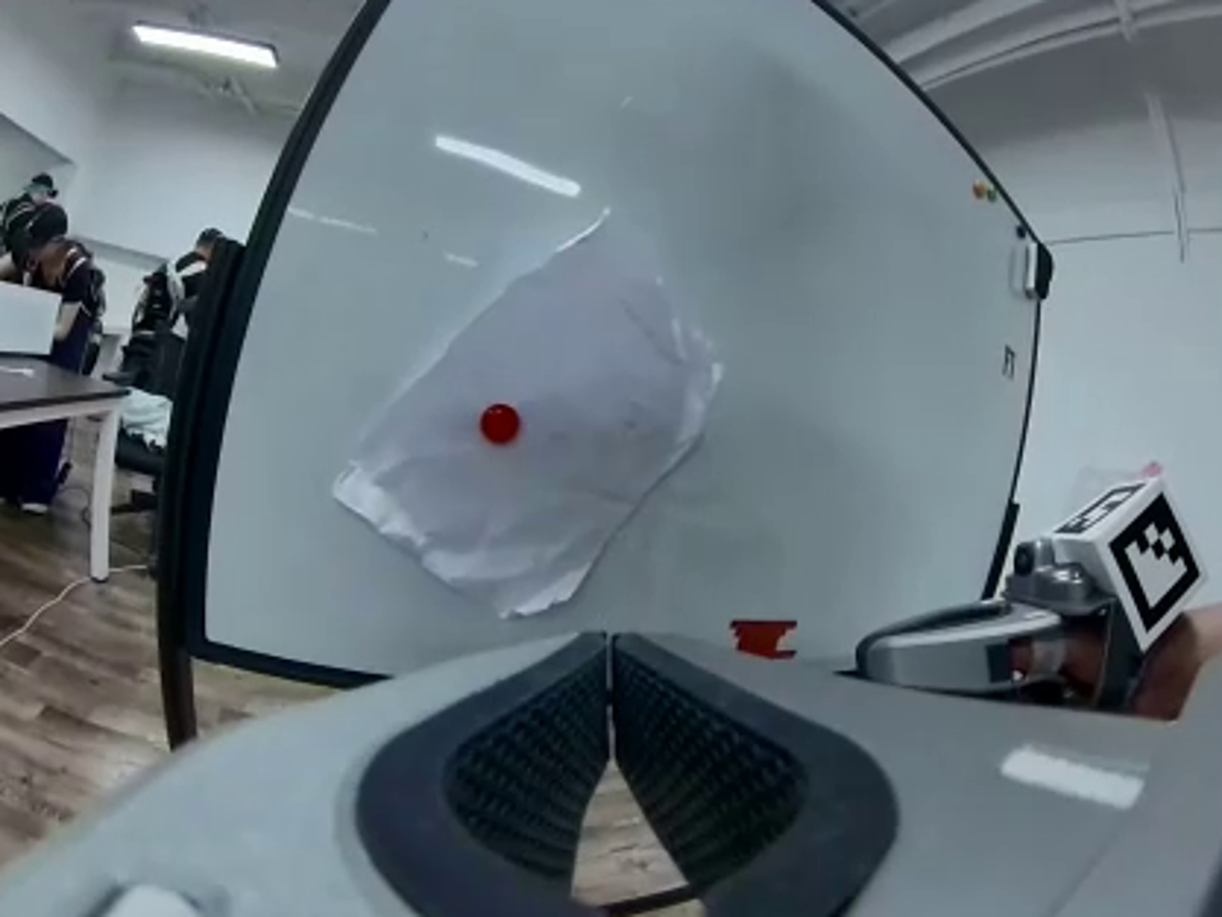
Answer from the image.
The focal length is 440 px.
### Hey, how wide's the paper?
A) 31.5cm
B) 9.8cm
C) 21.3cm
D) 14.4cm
C

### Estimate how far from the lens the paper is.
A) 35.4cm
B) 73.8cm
A

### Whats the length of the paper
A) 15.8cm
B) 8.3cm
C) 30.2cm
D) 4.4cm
C

